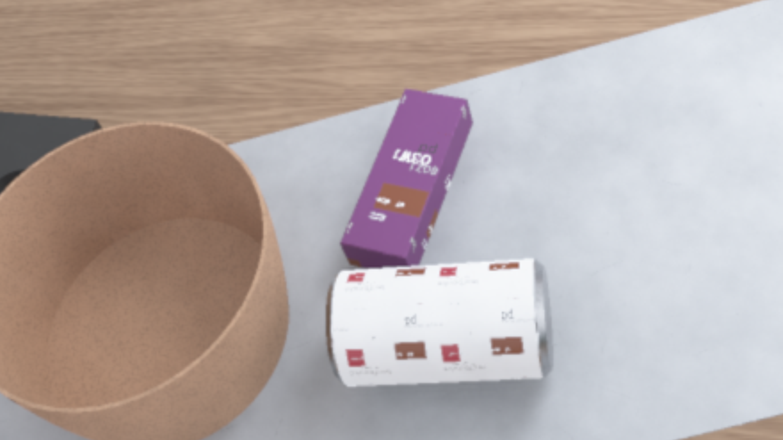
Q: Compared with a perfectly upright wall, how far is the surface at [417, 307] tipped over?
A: 80 deg
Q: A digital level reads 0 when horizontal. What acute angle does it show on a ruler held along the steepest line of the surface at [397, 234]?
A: 0 deg
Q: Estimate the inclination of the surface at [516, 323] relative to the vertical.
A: 60 deg
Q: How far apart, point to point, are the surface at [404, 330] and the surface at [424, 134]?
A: 16 cm
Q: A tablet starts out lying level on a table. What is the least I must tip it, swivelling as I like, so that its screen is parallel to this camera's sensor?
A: 33 deg
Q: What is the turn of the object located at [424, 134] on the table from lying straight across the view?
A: 70 deg
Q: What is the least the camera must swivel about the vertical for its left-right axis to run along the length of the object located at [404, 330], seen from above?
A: 2 deg
